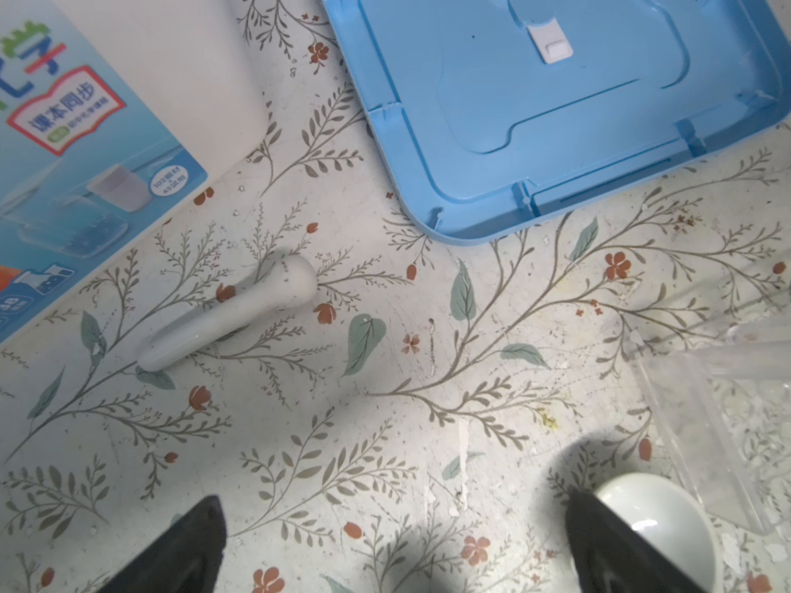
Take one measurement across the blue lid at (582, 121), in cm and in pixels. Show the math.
True size ~ 23.6 cm
Edges: (370, 121), (778, 121)
Size in the image = 778 - 370 = 408 px
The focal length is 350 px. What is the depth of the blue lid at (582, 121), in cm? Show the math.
Depth = focal length * true size / size in the image = 350 * 23.6 / 408 = 20.2 cm
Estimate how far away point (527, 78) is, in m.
0.212
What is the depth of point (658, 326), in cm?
19.7
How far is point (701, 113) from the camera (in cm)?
21.1
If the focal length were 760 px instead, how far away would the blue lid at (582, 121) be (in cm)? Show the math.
Depth = focal length * true size / size in the image = 760 * 23.6 / 408 = 44.0 cm
